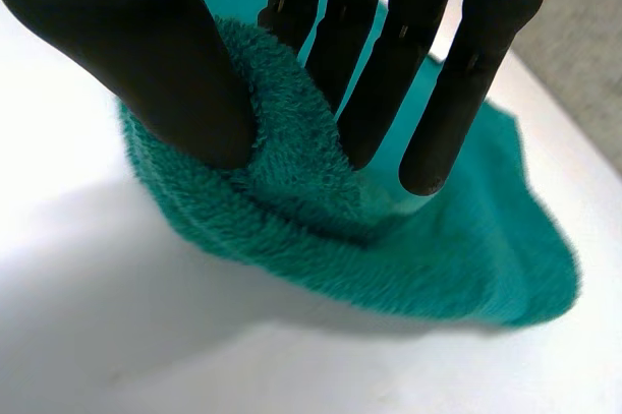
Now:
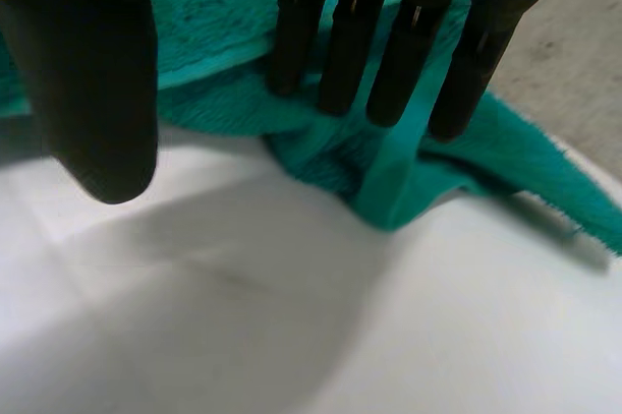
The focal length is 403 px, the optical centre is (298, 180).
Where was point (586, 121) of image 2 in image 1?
out of view
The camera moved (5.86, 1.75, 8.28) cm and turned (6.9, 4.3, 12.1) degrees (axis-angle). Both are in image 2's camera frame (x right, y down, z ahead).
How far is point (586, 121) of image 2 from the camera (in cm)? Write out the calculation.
Same point in image 1: out of view, so can't triangulate
Depth by eye ≈ 47.8 cm
